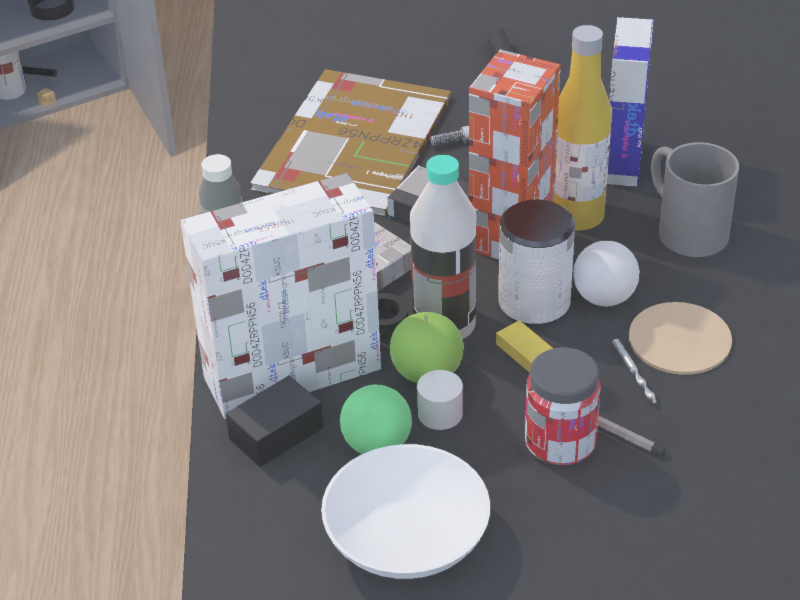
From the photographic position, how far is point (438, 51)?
79.76 inches

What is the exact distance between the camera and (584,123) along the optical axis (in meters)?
1.67

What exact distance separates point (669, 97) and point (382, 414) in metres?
0.67

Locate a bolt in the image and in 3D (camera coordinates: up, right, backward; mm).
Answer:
[451, 137], at (187, 59, -1871)

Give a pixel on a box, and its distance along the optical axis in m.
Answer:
(285, 290), 1.489 m

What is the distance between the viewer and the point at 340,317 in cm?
153.9

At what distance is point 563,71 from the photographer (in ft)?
6.52

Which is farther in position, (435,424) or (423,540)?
(435,424)

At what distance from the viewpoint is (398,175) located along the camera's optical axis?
1823mm

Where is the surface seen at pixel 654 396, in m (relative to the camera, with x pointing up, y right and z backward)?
(-0.093, 0.244, -1.559)

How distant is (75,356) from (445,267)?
1.41 metres

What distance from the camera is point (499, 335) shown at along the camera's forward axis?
5.304 ft

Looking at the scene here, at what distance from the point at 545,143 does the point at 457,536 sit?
1.437 ft

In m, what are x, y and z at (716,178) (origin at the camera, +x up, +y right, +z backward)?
(0.130, 0.337, -1.731)

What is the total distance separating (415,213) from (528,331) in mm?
175

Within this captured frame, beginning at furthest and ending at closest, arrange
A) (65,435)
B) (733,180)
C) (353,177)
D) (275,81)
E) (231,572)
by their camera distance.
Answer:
1. (65,435)
2. (275,81)
3. (353,177)
4. (733,180)
5. (231,572)

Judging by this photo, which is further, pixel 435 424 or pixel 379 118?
pixel 379 118

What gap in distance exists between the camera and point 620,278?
5.326 feet

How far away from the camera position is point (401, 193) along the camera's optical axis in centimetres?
176.7
